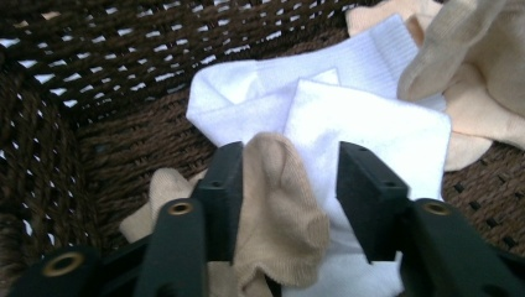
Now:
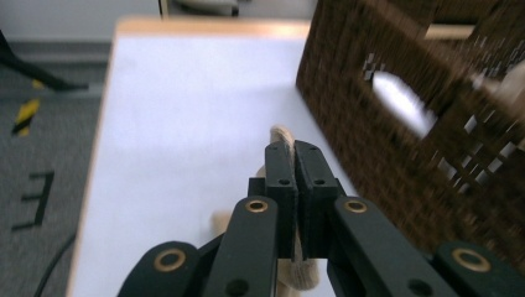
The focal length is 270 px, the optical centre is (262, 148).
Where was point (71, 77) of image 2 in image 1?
out of view
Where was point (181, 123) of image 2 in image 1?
out of view
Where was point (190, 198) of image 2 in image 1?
out of view
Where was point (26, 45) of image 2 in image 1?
out of view
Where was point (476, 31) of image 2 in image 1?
out of view
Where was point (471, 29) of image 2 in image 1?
out of view
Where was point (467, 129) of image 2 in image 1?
out of view
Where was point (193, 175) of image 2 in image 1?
out of view
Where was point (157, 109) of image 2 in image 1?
out of view
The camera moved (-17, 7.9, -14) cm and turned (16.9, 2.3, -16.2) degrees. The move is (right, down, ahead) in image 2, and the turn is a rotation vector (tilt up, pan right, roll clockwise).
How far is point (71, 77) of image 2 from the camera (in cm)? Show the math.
In image 1: out of view, so can't triangulate
Depth by eye ≈ 122.1 cm
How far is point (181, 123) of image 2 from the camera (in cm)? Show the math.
In image 1: out of view, so can't triangulate
Depth by eye ≈ 25.5 cm
